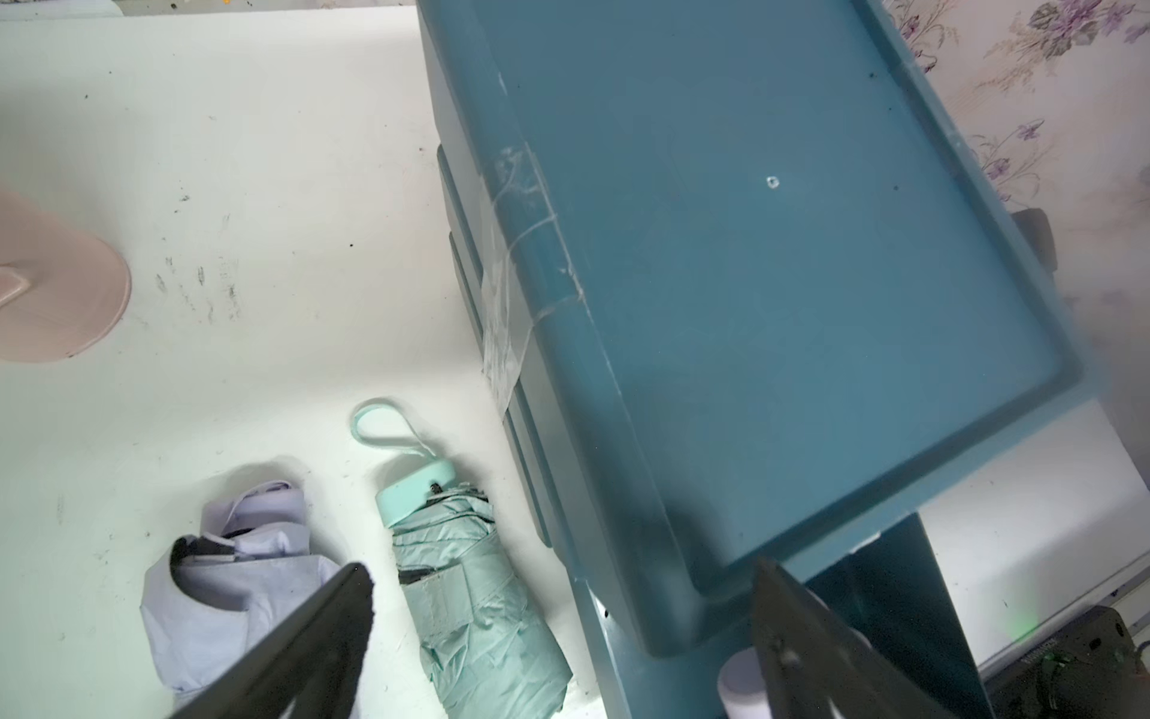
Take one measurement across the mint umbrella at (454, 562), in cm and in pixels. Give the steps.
Real size ≈ 6.5 cm
Edges: (403, 587), (499, 540)
Apparent size = √((499 − 403)² + (587 − 540)²) = 107 px
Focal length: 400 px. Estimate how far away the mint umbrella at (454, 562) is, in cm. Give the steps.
Depth = focal length × real size / apparent size = 400 × 6.5 / 107 = 24.3 cm
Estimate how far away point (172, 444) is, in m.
0.275
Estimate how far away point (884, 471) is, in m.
0.119
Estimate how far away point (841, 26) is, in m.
0.166
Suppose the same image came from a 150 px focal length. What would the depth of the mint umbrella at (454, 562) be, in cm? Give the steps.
Depth = focal length × real size / apparent size = 150 × 6.5 / 107 = 9.1 cm
